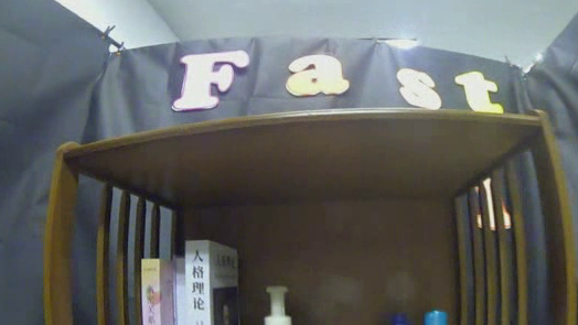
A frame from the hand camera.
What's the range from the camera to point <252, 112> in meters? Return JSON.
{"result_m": 1.344}
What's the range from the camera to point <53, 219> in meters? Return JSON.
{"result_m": 0.339}
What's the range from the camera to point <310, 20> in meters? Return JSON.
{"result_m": 2.704}
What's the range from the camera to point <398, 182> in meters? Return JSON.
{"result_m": 0.534}
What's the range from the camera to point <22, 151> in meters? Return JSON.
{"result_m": 0.834}
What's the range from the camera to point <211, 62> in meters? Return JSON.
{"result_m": 1.466}
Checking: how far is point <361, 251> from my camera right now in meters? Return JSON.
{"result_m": 0.606}
